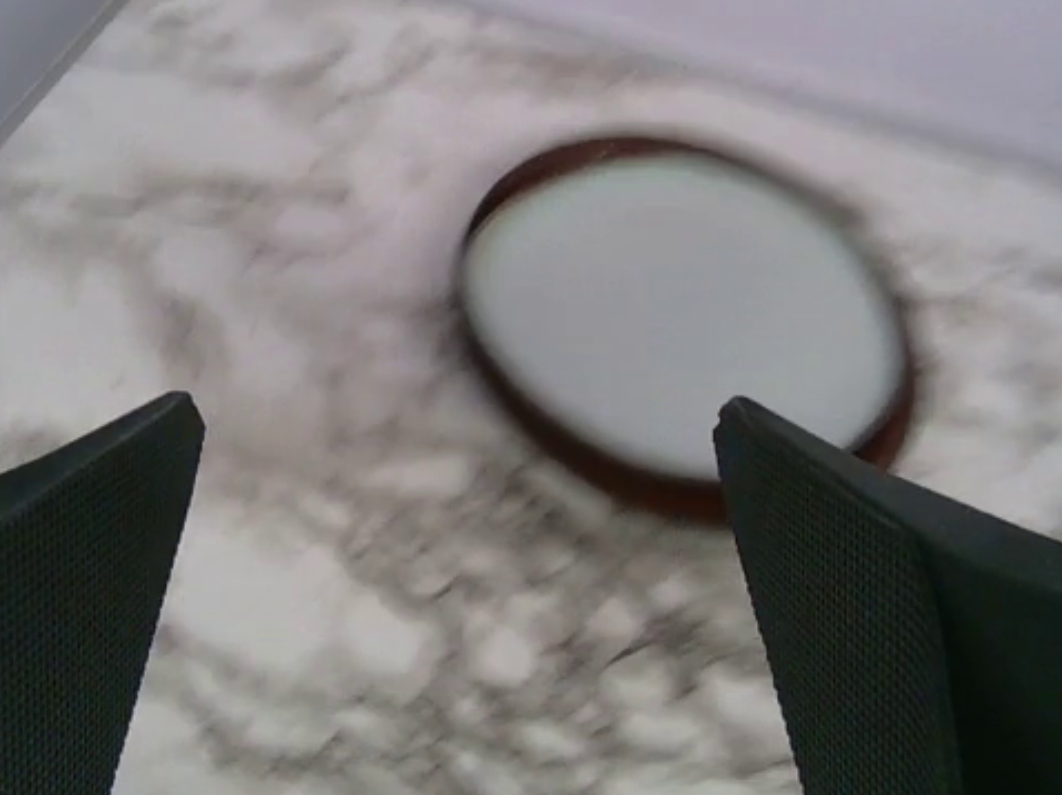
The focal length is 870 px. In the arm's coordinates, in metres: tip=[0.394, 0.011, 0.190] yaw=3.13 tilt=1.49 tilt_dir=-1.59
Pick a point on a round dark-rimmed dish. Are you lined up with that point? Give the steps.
Round dark-rimmed dish: pixel (638, 487)
Going straight down, the gripper lands at: (380, 660)
Error right in the image: about 0.090 m
Error up in the image: about 0.057 m
Image right, in the arm's axes = (cos(yaw), sin(yaw)) = (cos(3.13), sin(3.13)) = (-1.000, 0.012)
Image up, in the arm's axes = (-sin(yaw), cos(yaw)) = (-0.012, -1.000)
Move = error right * image right + error up * image up = 0.090 * (-1.000, 0.012) + 0.057 * (-0.012, -1.000) = (-0.091, -0.056) m
Goal = tip + move = (0.394, 0.011) + (-0.091, -0.056) = (0.303, -0.045) m
Length of the move = sqrt((-0.091)^2 + (-0.056)^2) = 0.107 m
Lined up (within 0.02 m)? 0.107 >= 0.02, so no
